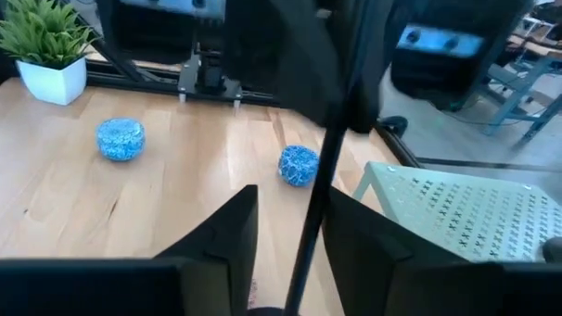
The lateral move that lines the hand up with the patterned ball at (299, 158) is 4.1 cm to the right.
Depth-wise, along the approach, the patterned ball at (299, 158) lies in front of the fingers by 31.9 cm.
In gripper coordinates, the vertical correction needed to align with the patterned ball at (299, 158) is 11.9 cm down.
